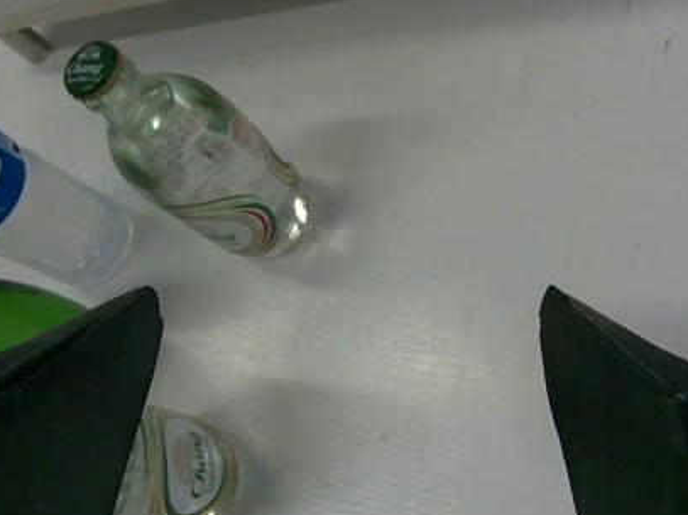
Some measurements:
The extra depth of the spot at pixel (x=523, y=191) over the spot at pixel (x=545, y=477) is 51 millimetres.
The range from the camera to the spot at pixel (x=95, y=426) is 119 millimetres.
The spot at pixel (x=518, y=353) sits 337 millimetres from the camera.
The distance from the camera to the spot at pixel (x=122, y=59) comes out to 276 millimetres.
